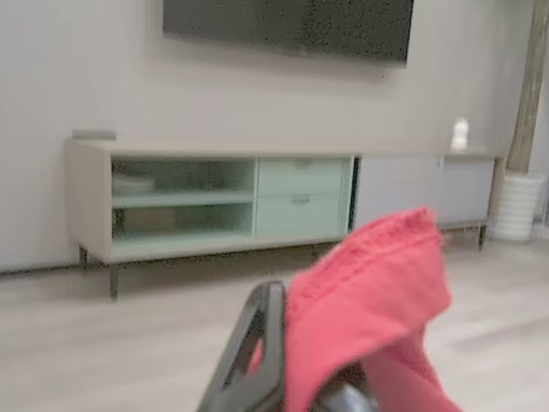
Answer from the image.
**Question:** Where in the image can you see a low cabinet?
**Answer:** [232, 196]

